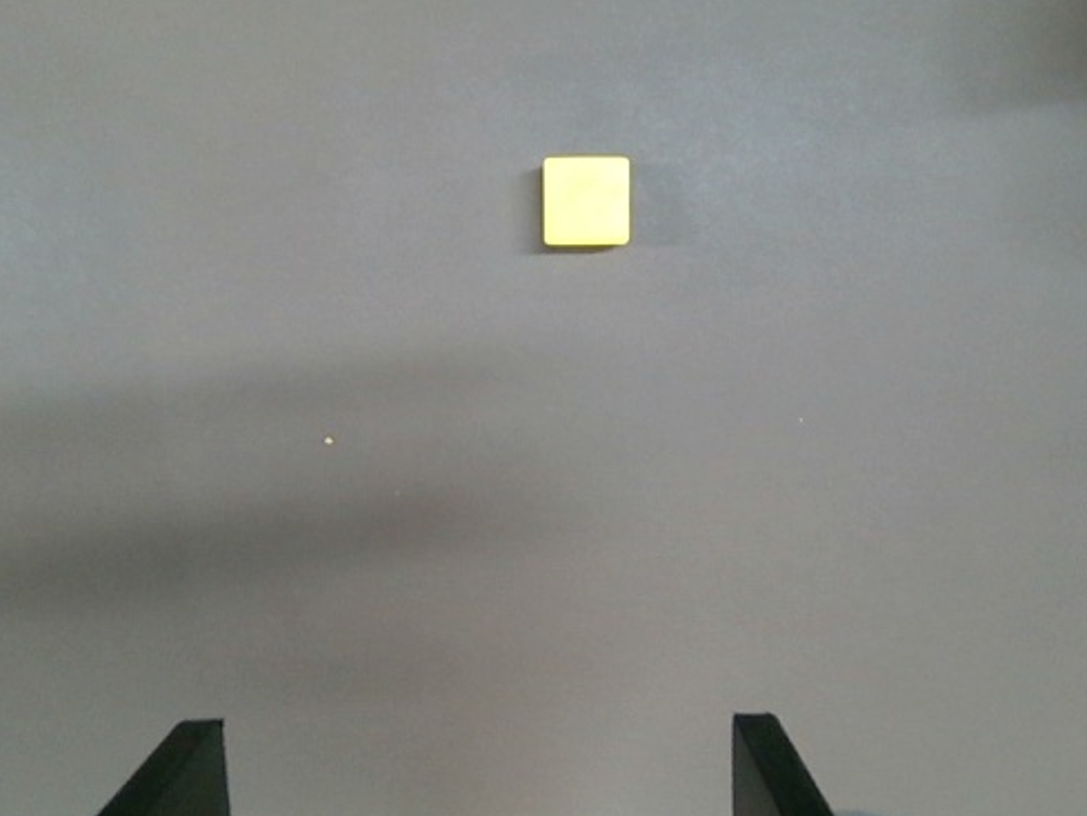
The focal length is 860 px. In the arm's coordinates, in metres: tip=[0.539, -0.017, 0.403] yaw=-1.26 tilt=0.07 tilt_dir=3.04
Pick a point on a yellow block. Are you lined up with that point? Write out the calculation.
Yellow block: at (583, 187)
Where the gripper would land: (532, 396)
Gap right in the image ≈ 0.033 m
Gap up in the image ≈ 0.128 m
Image right, in the arm's axes = (cos(yaw), sin(yaw)) = (cos(-1.26), sin(-1.26)) = (0.306, -0.952)
Image up, in the arm's axes = (-sin(yaw), cos(yaw)) = (0.952, 0.306)
Move = gap right × image right + gap up × image up = 0.033 × (0.306, -0.952) + 0.128 × (0.952, 0.306) = (0.132, 0.008) m
Goal = tip + move = (0.539, -0.017) + (0.132, 0.008) = (0.671, -0.009) m
Length of the move = √(0.132² + 0.008²) = 0.132 m
Lined up (within 0.02 m)? 0.132 ≥ 0.02, so no
